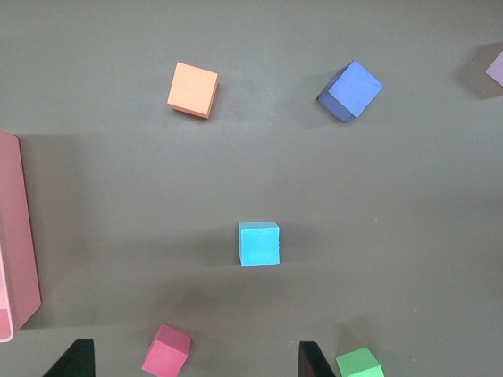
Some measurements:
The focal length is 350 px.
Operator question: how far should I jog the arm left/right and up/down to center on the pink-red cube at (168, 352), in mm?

left by 75 millimeters; down by 191 millimeters

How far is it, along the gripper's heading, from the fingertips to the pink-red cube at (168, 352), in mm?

384 millimeters

